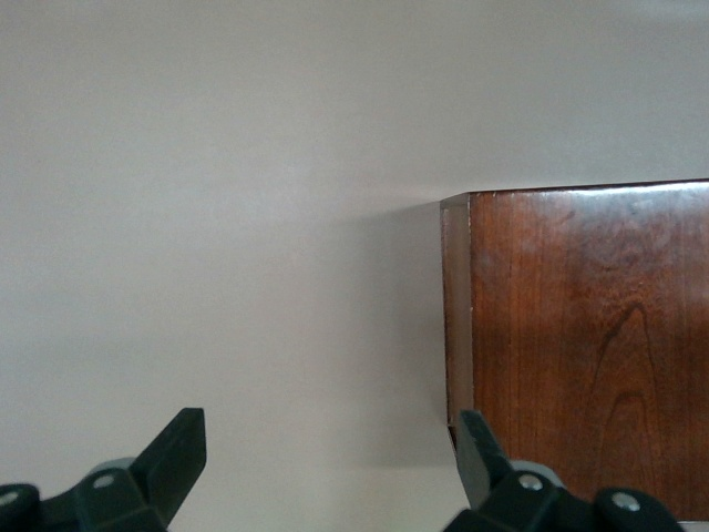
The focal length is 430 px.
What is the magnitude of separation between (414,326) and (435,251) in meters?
0.117

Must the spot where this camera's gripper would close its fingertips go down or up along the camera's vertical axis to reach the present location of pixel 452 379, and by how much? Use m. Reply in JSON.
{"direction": "down", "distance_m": 0.086}

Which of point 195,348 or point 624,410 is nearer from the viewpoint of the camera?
point 624,410

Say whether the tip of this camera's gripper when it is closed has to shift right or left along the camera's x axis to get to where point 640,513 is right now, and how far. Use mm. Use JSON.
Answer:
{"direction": "right", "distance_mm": 71}

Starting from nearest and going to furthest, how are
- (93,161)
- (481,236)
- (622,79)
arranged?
1. (481,236)
2. (622,79)
3. (93,161)

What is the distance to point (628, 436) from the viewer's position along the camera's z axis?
427mm

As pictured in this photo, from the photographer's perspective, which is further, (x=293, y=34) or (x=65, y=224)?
(x=65, y=224)

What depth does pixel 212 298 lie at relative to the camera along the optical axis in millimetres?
660

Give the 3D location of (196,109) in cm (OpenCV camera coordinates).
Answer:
(-23.7, -23.8, 62.8)

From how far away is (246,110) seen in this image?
62.3 cm

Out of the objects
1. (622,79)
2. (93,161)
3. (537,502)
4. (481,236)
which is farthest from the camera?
(93,161)

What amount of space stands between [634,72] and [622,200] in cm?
30.3

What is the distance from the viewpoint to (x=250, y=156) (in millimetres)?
631

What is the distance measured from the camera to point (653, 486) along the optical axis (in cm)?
43.2

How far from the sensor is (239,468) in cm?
69.1

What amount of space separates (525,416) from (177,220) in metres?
0.542

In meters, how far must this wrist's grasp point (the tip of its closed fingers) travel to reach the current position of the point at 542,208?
0.329

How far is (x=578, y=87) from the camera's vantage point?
58.9 centimetres

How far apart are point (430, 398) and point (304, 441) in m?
0.211

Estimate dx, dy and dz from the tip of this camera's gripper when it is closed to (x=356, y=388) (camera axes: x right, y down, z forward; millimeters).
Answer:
(7, 119, 497)

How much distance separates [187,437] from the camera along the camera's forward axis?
134 mm

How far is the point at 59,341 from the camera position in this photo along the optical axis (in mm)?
685

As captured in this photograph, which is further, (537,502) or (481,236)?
(481,236)

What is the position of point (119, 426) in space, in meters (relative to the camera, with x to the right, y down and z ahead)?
(-0.391, 0.254, 0.696)

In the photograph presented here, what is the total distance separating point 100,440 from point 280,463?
0.994ft

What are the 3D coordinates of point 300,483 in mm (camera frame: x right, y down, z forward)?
(-92, 343, 687)

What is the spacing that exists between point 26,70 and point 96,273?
0.317 metres
